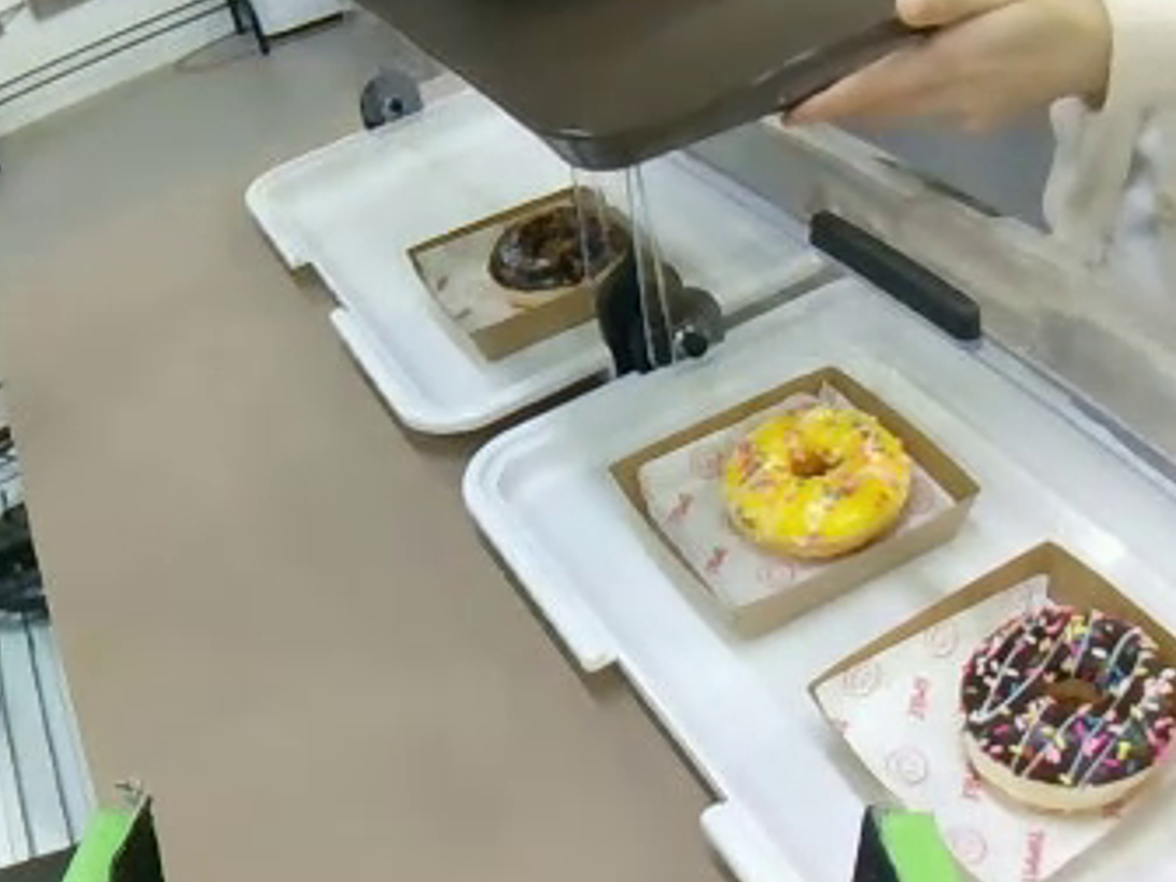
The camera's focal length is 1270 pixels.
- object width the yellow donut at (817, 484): 4 inches
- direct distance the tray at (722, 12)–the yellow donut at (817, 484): 9 inches
